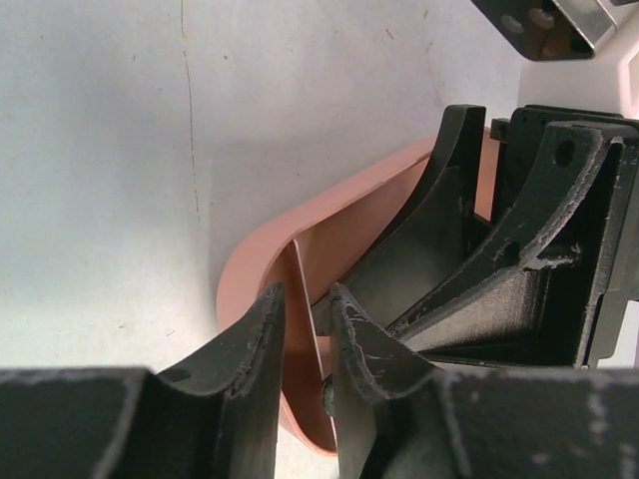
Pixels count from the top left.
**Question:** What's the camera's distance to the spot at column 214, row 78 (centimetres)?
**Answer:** About 17.6 centimetres.

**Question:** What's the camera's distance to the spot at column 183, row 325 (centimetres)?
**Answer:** About 17.7 centimetres.

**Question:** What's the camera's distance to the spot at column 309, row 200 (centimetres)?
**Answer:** About 20.4 centimetres.

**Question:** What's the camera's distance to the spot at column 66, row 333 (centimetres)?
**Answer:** About 14.9 centimetres.

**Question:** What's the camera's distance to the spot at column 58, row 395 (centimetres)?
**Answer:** About 3.2 centimetres.

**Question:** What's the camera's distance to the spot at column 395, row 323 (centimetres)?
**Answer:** About 14.6 centimetres.

